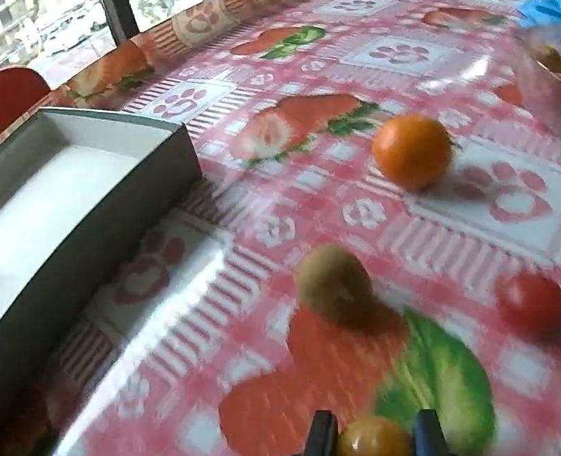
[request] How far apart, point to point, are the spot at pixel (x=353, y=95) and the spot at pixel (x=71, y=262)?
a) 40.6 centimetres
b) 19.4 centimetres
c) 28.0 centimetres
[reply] b)
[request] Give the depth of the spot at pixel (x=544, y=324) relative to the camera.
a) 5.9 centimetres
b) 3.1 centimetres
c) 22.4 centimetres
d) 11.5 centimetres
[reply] d)
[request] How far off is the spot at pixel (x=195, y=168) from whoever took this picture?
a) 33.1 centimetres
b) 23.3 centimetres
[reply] b)
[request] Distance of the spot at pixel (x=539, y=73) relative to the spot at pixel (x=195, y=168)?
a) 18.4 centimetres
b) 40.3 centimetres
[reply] a)
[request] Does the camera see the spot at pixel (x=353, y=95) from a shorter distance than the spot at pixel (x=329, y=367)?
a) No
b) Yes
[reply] a)
